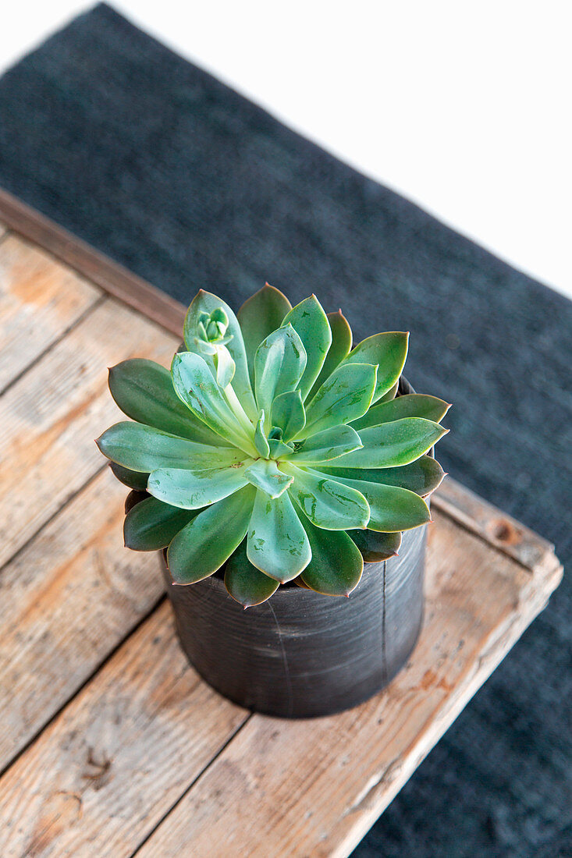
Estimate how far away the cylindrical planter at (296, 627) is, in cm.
110.9
